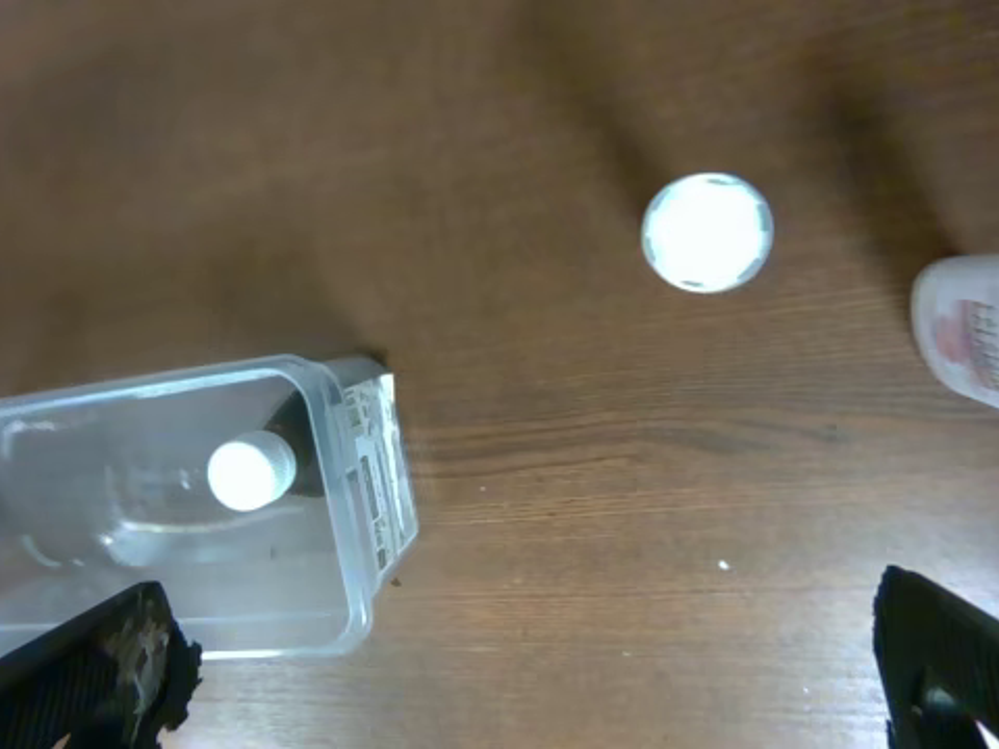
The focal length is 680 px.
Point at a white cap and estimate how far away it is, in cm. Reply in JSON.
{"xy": [250, 465], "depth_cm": 27.2}
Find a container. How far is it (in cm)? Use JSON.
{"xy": [26, 502], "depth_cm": 45.4}
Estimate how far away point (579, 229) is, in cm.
34.3
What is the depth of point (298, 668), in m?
0.42
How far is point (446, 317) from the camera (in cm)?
36.5
